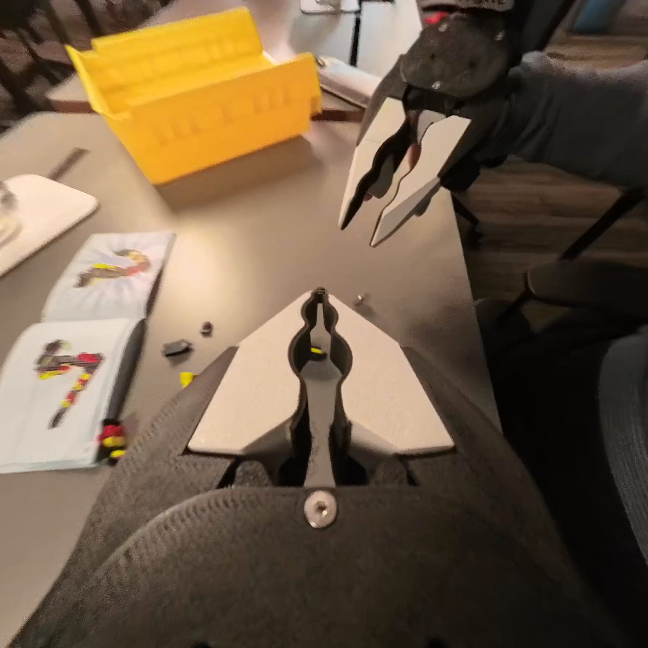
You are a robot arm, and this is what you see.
Input: Between the spot at pixel [332, 583] and the spot at pixel [389, 138], which is at greater depth?
Output: The spot at pixel [389, 138]
Input: From where this photo was taken, how far away is the spot at pixel [141, 421] in millimetres?
Output: 230 millimetres
Input: The spot at pixel [528, 189] closer than the spot at pixel [633, 306]?
Output: No
Input: From the camera's point of view, which is nearer: the spot at pixel [170, 262] or the spot at pixel [625, 394]?
Output: The spot at pixel [625, 394]
